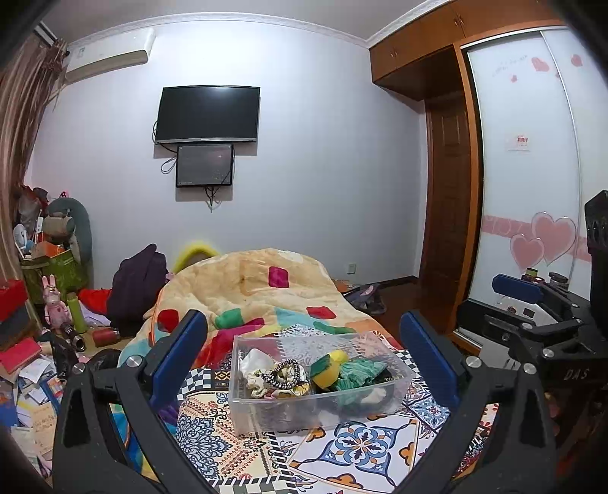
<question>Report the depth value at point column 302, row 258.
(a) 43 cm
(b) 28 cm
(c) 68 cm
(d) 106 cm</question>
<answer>d</answer>
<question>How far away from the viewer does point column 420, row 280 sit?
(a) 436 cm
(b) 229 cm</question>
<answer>b</answer>
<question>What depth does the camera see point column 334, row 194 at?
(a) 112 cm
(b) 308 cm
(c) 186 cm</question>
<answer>c</answer>
